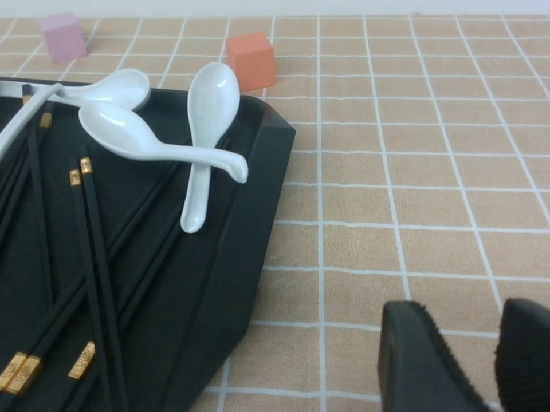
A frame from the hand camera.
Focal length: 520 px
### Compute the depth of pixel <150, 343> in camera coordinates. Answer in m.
0.275 meters.

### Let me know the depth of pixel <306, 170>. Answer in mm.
391 millimeters.

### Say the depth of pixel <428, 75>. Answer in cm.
Somewhere near 48.9 centimeters.

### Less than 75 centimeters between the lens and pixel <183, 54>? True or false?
True

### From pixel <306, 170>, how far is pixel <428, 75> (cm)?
That's roughly 17.9 centimeters.

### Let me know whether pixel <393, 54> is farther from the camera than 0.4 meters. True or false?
True

